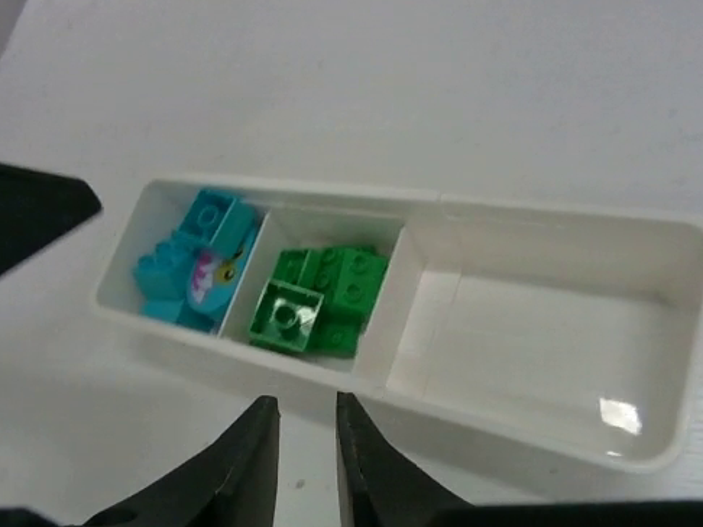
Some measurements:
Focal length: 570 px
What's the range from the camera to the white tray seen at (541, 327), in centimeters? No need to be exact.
28 cm

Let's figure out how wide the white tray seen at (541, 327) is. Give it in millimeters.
98 mm

